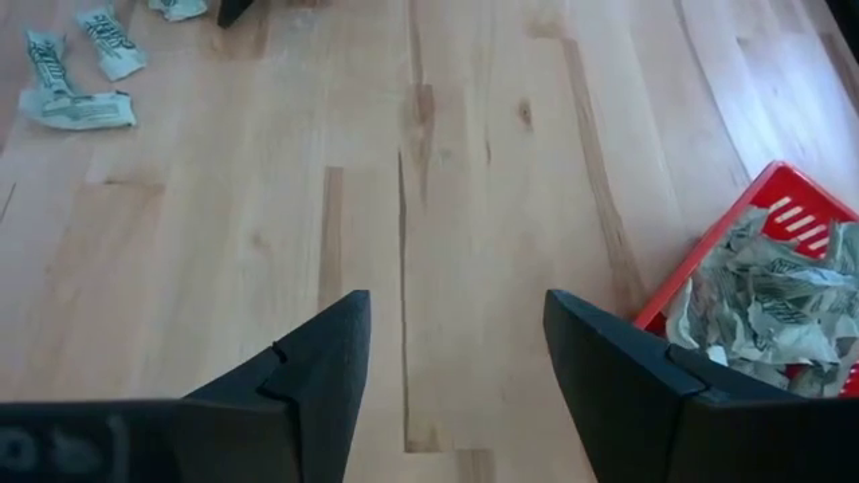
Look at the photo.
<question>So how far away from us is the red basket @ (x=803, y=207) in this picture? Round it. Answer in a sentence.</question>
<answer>The distance from the camera to the red basket comes out to 22 cm.</answer>
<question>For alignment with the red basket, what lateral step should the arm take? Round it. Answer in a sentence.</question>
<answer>In the left-right direction, the red basket is displaced from the claw by 18 cm right.</answer>
